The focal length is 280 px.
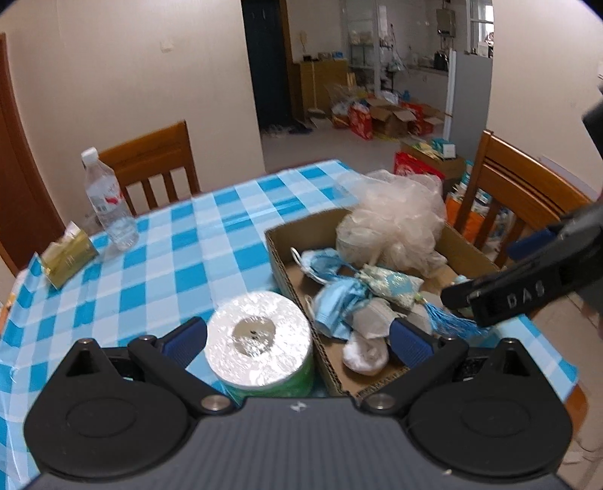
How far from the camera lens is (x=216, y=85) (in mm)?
1659

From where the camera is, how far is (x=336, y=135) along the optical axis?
119.93 inches

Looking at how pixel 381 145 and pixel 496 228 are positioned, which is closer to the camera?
pixel 496 228

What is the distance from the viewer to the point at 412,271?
356mm

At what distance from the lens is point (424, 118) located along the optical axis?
9.513 feet

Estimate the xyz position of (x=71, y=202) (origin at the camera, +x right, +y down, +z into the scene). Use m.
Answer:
(-1.765, -0.390, 1.621)

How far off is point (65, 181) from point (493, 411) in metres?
2.38

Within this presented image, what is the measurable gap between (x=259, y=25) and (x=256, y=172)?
2.45 m

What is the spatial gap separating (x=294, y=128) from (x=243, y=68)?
5.617 feet

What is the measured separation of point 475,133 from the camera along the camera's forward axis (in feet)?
5.29

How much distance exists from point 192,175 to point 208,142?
1198mm

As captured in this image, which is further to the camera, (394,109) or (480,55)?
(394,109)

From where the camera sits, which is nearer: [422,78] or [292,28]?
[292,28]

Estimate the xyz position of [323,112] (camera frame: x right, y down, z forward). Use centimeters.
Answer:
(33.7, -188.5, 343.8)

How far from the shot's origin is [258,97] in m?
3.37

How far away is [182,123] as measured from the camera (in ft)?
2.55

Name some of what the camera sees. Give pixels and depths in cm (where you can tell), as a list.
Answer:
- white sock [365, 350]: 27.1 cm
- blue tassel [448, 320]: 26.8 cm
- water bottle [109, 203]
- embroidered pouch [392, 286]: 30.7 cm
- pale mesh pouf [392, 222]
- tissue pack [68, 252]: 43.6 cm

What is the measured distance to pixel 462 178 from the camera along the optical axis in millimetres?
1450
